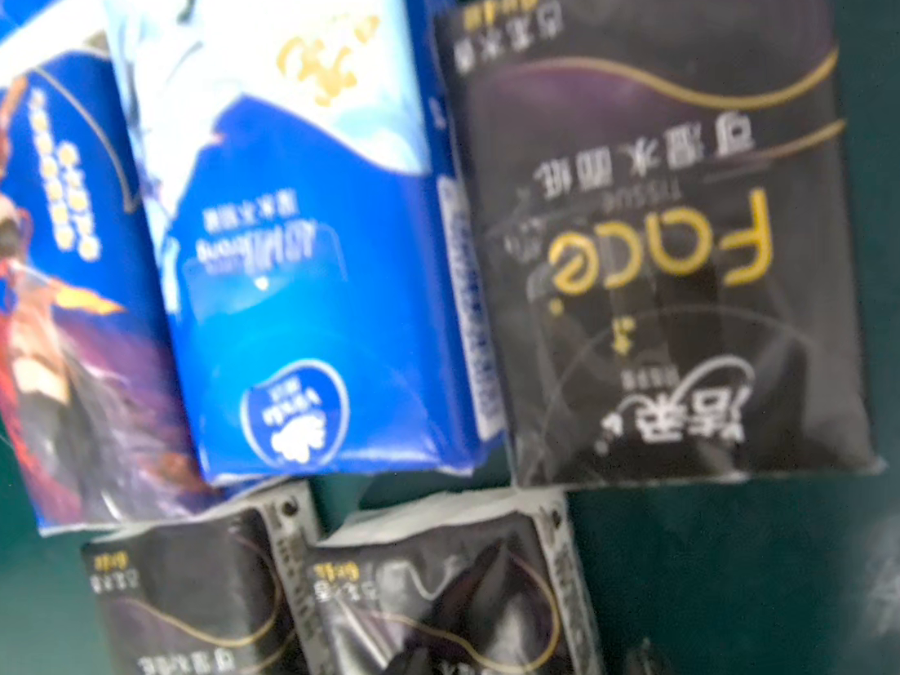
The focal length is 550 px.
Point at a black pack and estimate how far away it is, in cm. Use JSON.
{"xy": [641, 76], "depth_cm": 6.7}
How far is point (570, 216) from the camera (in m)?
0.072
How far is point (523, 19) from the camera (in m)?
0.072
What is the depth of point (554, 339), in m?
0.075
